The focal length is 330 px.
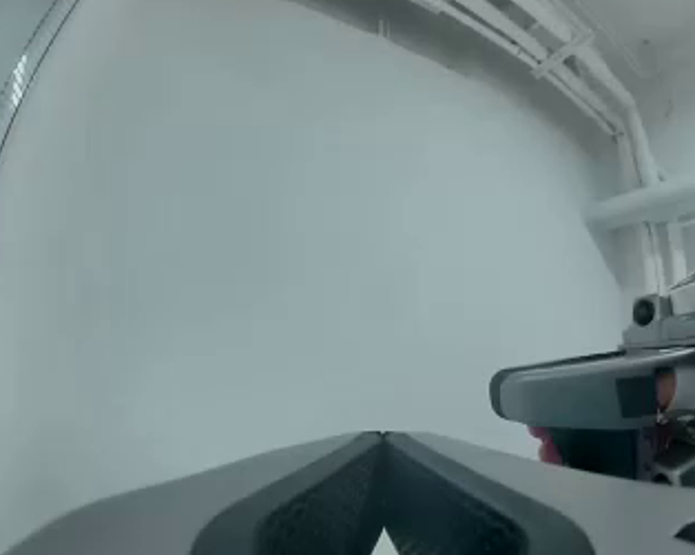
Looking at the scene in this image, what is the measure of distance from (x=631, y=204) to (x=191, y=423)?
2761mm

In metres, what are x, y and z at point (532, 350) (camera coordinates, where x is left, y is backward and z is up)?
(-0.952, -1.555, -0.390)

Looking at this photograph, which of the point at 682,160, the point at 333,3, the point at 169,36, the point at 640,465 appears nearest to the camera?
the point at 640,465

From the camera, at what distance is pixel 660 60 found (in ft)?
5.744

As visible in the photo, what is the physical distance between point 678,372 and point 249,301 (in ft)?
3.532

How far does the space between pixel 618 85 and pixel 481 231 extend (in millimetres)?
1622

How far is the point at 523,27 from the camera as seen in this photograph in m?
1.500

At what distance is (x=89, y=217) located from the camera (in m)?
0.910

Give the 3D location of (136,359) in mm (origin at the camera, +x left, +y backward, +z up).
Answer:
(625, -909, -241)

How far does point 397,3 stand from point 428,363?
2035 mm

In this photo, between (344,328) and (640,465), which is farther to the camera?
(344,328)

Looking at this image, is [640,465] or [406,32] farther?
[406,32]

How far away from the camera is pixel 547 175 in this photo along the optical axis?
1929mm

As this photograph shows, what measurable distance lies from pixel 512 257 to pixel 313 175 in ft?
3.627

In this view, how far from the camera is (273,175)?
46.59 inches

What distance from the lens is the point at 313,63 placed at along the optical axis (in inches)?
52.67

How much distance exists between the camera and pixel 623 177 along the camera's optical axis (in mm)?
2026

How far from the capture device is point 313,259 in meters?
1.188

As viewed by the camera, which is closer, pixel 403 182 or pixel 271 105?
pixel 271 105

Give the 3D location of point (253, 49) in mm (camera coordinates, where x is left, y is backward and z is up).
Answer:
(417, -1230, 949)

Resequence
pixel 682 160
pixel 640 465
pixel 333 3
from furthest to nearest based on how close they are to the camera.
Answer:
pixel 682 160 → pixel 333 3 → pixel 640 465

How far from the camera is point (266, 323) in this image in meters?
1.086

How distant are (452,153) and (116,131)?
1.455 meters
